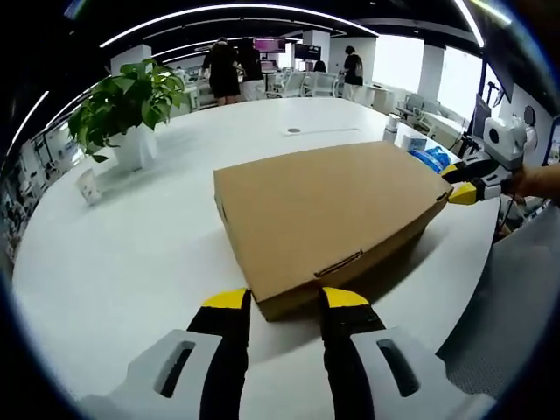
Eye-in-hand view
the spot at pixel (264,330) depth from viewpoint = 15.8 cm
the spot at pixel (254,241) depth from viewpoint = 12.7 cm
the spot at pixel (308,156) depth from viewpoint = 21.0 cm
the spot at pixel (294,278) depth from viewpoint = 10.6 cm
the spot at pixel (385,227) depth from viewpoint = 13.5 cm
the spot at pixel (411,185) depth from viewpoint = 17.8 cm
